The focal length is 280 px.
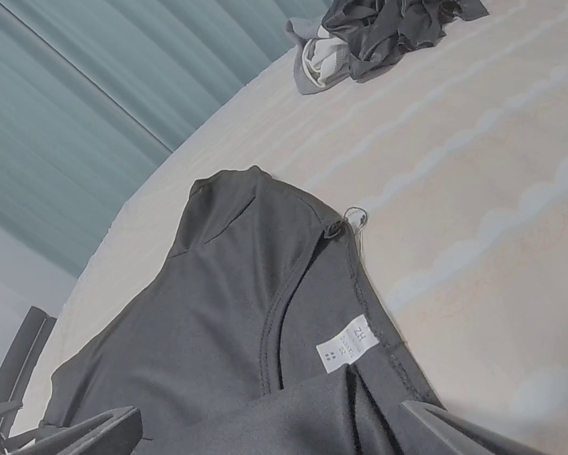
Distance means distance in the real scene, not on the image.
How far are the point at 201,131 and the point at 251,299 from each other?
1.062m

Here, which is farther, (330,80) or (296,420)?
(330,80)

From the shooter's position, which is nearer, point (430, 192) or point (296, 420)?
point (296, 420)

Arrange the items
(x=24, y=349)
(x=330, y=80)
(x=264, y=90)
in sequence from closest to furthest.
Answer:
(x=330, y=80) < (x=264, y=90) < (x=24, y=349)

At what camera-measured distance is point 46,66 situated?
1212mm

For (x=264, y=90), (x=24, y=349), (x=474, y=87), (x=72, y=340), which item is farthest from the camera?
(x=24, y=349)

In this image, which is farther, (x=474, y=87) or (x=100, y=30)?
(x=100, y=30)

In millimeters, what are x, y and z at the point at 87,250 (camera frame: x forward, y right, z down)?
(2067, -1683, 152)

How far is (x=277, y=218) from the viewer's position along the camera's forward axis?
0.253 metres

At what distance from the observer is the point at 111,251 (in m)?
0.813

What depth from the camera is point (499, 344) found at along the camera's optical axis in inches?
3.68

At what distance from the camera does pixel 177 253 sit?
350 mm

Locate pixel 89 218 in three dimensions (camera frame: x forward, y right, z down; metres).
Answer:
(1.873, -1.486, -0.115)

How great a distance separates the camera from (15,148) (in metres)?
1.424

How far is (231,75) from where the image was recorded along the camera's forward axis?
1.438 meters

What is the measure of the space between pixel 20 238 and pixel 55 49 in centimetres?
152.0

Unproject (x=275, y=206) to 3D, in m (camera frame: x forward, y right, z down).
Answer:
(0.263, -0.008, -0.020)

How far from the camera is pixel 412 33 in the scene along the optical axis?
315 millimetres

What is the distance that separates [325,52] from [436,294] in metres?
0.396

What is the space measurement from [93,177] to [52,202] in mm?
470

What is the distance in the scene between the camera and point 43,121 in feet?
4.571

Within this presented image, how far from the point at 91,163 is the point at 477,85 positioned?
204.8 centimetres

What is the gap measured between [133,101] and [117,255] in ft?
3.877
